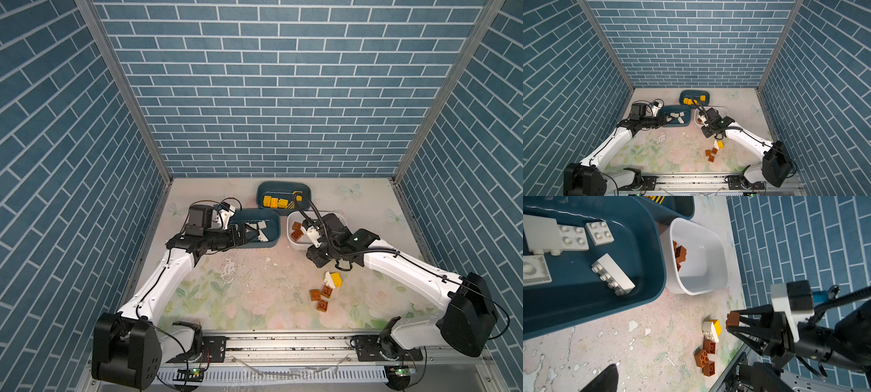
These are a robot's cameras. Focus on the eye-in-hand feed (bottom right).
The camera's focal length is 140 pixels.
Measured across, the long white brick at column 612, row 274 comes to 1.3in.
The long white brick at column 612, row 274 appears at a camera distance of 8.4in.
